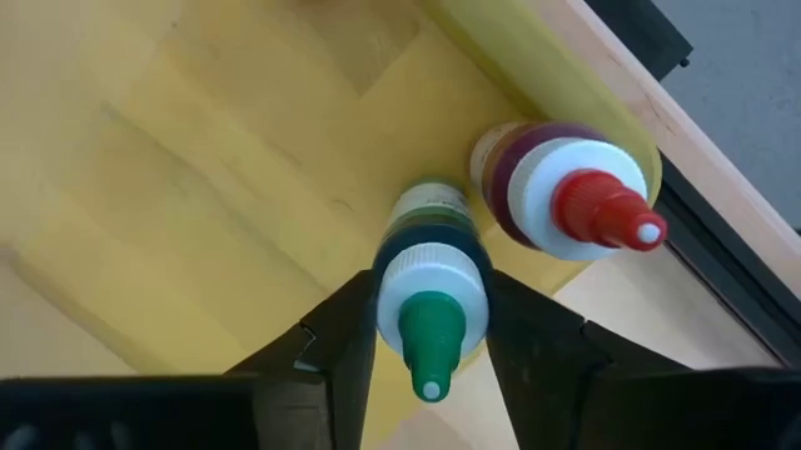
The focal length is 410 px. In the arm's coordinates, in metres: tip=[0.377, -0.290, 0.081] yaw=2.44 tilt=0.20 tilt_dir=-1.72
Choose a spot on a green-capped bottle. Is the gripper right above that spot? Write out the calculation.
Green-capped bottle: pixel (432, 306)
Spot straight below the gripper: (436, 292)
Gap right in the image ≈ 0.000 m
Gap up in the image ≈ 0.004 m
Image right, in the arm's axes = (cos(yaw), sin(yaw)) = (cos(2.44), sin(2.44)) = (-0.764, 0.645)
Image up, in the arm's axes = (-sin(yaw), cos(yaw)) = (-0.645, -0.764)
Move = gap right · image right + gap up · image up = 0.000 · (-0.764, 0.645) + 0.004 · (-0.645, -0.764) = (-0.003, -0.003) m
Goal = tip + move = (0.377, -0.290) + (-0.003, -0.003) = (0.374, -0.293) m
Length of the move = √((-0.003)² + (-0.003)²) = 0.004 m
Lined up (within 0.02 m)? 0.004 < 0.02, so yes
